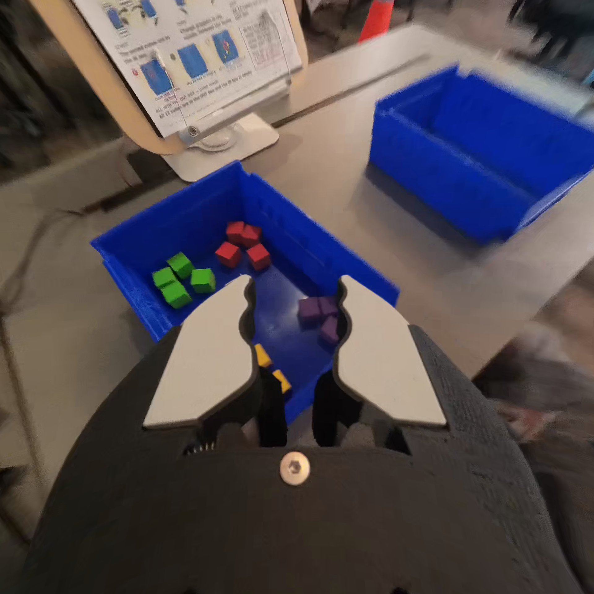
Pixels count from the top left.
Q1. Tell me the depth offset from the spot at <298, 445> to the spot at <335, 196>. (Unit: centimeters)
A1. 16.8

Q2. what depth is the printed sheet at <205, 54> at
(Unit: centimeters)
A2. 35.4

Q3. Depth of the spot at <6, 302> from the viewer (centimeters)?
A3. 36.9

